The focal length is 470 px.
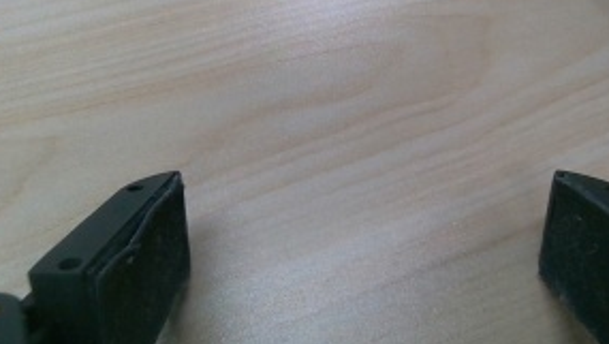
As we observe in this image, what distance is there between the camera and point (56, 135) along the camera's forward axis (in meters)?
0.122

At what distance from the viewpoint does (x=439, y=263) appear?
0.103 metres

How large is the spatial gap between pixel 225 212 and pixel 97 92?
0.172ft

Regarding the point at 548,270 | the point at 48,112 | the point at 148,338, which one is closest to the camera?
the point at 148,338

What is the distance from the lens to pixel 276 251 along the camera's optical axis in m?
0.106

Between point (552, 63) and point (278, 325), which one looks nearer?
point (278, 325)

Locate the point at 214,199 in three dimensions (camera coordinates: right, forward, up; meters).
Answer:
(-0.021, 0.112, -0.007)

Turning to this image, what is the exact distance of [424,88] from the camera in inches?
4.98

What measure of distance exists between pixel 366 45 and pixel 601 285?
88mm

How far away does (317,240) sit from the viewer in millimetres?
107

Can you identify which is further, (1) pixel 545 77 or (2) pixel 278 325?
(1) pixel 545 77

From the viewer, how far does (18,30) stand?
0.140 meters

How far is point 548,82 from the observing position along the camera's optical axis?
0.126m

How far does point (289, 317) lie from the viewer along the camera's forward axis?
99 millimetres

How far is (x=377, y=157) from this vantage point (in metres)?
0.117

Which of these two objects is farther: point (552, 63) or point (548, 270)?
point (552, 63)

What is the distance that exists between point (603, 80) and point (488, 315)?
7.8 cm

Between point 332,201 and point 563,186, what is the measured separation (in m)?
0.050

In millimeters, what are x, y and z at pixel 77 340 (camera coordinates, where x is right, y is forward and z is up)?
(-29, 61, -22)

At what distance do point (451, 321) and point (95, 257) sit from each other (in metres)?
0.071

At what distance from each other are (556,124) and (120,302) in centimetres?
11.1

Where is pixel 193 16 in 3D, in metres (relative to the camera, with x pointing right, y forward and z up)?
(-0.034, 0.141, 0.047)

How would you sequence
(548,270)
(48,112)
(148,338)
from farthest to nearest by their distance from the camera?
(48,112), (548,270), (148,338)
